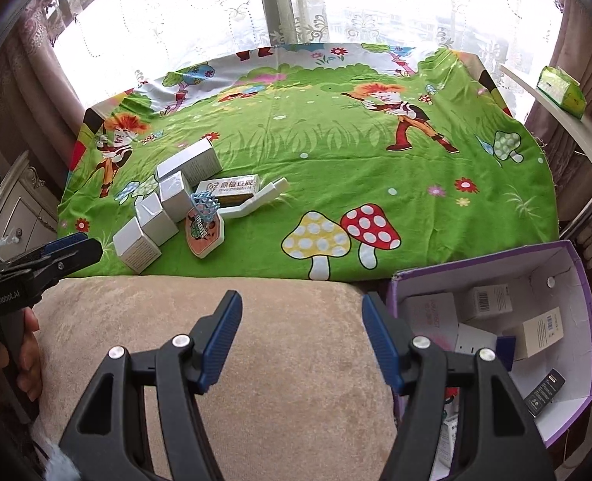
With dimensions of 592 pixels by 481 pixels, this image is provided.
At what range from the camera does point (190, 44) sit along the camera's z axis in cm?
47.2

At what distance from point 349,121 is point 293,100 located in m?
0.138

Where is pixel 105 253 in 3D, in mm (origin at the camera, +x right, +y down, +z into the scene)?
(-278, 22, 265)

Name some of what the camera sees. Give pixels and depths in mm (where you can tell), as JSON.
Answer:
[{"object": "beige cushion", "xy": [286, 359], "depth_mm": 126}, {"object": "purple box", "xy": [586, 320]}, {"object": "white ledge", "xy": [532, 92]}, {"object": "cabinet", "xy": [16, 208]}, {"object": "green tissue pack", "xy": [561, 88]}]

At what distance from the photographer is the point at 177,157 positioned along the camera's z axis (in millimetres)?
277

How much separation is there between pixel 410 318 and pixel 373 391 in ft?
0.458

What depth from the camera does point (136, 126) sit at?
44.9 cm

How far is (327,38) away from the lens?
0.482 metres

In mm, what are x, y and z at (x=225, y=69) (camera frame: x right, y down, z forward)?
(-202, -477, 522)

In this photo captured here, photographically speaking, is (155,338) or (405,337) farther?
(155,338)

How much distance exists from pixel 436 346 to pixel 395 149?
28.4 cm

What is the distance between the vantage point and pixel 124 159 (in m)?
0.404

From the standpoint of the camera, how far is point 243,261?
0.752ft

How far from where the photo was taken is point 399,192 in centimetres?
24.6

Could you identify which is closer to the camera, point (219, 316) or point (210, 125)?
point (219, 316)

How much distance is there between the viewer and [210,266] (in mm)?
231

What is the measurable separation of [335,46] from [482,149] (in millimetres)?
495

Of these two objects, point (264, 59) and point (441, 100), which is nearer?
point (441, 100)
